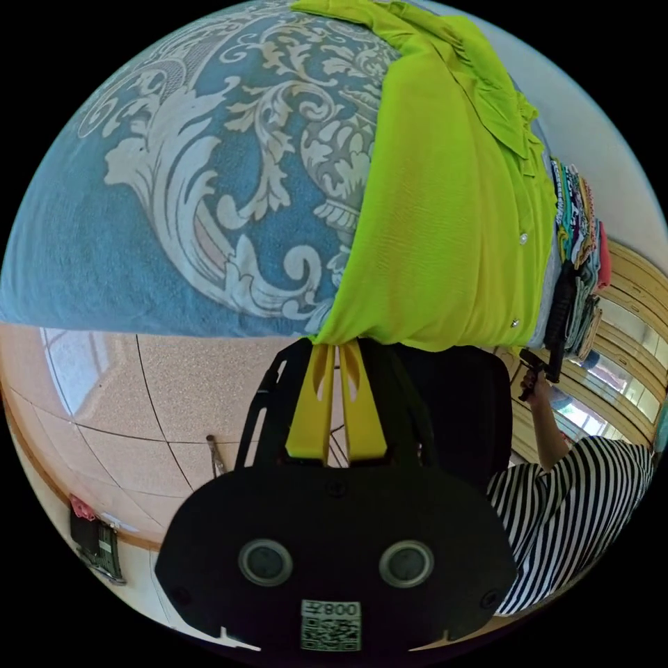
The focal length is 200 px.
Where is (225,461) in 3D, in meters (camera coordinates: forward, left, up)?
(0.811, 0.595, -0.637)

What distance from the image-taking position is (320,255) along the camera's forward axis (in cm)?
9.2

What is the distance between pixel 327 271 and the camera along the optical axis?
0.097m

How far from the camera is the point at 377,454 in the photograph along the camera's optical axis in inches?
2.39

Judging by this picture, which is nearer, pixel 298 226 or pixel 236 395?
pixel 298 226

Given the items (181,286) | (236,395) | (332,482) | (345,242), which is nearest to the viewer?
(332,482)

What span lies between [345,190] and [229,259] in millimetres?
68

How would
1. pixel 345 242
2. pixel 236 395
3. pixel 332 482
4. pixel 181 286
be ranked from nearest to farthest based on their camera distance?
pixel 332 482, pixel 181 286, pixel 345 242, pixel 236 395

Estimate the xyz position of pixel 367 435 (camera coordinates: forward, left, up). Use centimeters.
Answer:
(6.6, -1.1, -3.5)

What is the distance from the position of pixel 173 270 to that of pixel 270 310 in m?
0.052

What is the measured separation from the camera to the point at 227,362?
64.1cm

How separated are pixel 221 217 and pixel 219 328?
6.0 centimetres

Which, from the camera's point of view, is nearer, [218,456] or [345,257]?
[345,257]

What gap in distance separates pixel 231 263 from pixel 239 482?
0.085m

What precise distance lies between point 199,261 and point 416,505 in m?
0.120

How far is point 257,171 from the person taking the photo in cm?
6.4

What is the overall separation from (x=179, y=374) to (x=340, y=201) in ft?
2.559

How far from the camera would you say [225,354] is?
2.048 ft

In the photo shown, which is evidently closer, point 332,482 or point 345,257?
point 332,482

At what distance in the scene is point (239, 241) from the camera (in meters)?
0.074

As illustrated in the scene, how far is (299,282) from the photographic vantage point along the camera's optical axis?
9.4cm

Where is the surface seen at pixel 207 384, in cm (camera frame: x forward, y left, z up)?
(63.6, 49.5, -16.6)

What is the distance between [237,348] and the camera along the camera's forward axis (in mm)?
637
